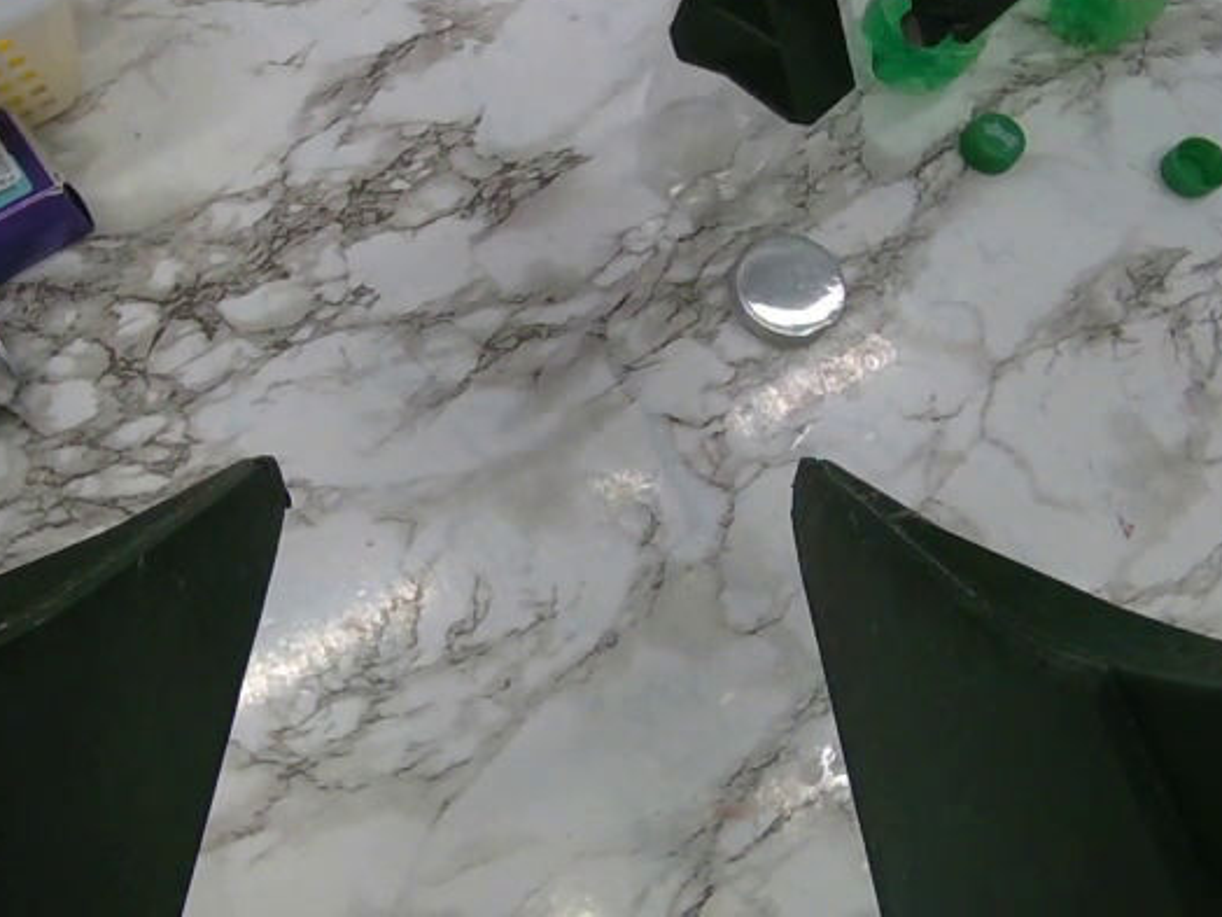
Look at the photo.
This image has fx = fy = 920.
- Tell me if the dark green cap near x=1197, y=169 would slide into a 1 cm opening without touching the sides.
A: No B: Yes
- A
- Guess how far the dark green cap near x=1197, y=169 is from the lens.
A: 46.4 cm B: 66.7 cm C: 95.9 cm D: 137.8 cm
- A
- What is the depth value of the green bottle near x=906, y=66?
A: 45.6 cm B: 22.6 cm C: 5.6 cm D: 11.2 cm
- A
